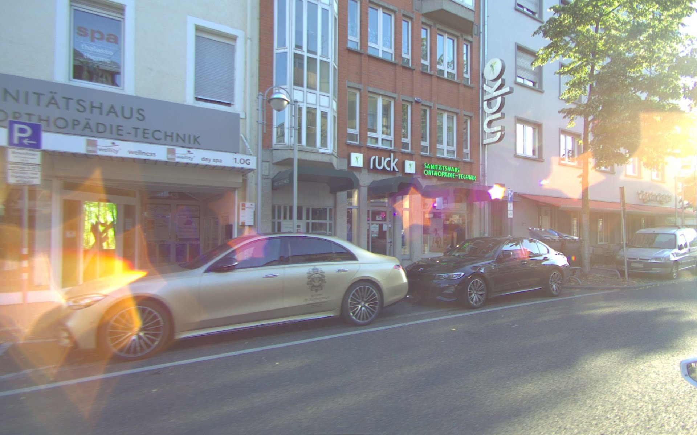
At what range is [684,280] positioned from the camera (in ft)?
36.2

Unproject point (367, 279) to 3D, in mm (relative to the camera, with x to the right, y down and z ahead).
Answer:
(291, 1001, 6281)

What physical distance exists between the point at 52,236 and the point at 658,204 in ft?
96.6

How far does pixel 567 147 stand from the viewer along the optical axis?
18.4 metres

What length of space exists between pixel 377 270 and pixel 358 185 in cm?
547

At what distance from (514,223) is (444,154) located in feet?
16.3

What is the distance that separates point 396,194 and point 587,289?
5.87m

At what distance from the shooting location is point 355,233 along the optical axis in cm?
1125

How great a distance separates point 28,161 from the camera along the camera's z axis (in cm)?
580

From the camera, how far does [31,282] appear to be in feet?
23.7

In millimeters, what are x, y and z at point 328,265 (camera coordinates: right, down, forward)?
(-356, 689, 5684)

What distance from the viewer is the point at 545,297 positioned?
803 centimetres

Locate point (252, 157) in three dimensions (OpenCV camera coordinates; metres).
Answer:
(-2.30, -1.40, 8.30)

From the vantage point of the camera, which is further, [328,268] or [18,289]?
[18,289]

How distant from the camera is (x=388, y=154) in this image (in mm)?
11581

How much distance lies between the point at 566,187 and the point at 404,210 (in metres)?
10.1

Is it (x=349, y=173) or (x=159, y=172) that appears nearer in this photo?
(x=159, y=172)

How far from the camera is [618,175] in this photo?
20.4 meters

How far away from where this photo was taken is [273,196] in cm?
989

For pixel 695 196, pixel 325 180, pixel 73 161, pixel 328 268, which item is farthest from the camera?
pixel 695 196

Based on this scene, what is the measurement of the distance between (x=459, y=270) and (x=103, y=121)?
747 centimetres

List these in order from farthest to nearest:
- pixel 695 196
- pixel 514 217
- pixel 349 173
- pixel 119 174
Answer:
pixel 695 196 > pixel 514 217 > pixel 349 173 > pixel 119 174
